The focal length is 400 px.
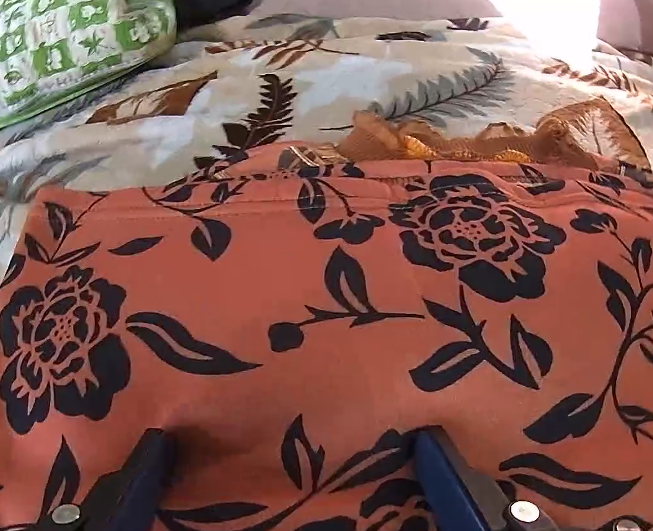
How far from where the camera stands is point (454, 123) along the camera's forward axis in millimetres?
269

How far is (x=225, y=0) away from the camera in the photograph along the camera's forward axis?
397 millimetres

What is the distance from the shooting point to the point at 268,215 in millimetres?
167

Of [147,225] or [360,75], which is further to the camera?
[360,75]

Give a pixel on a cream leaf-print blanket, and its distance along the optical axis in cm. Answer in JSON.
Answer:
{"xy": [266, 81], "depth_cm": 32.1}

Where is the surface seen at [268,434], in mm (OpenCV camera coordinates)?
(-15, 45, 98)

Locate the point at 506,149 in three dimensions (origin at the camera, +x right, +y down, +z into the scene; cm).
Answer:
(11.1, -7.5, 21.9)

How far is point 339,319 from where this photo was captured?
12.3 centimetres

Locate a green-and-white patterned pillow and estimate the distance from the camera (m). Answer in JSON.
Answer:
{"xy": [14, 81], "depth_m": 0.290}

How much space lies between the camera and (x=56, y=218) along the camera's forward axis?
17.0 cm

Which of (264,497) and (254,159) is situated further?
(254,159)

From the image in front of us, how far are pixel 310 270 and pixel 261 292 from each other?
1.9cm

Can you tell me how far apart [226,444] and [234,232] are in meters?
0.088

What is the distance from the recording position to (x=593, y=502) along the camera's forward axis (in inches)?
3.02

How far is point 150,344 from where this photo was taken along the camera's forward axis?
0.120 metres

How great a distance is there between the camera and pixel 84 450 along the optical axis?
0.095 metres

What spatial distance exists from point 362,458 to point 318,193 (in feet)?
0.393

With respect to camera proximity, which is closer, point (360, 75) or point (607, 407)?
point (607, 407)

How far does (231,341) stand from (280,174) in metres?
0.103
